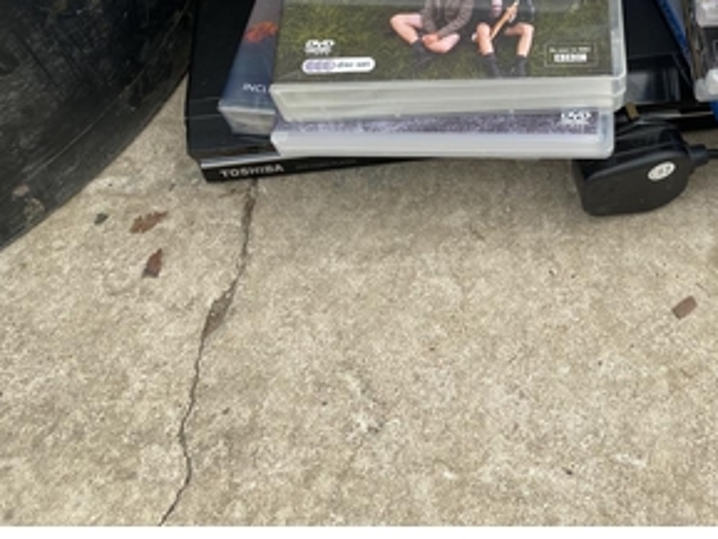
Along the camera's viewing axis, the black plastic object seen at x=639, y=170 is 68.7 centimeters out.
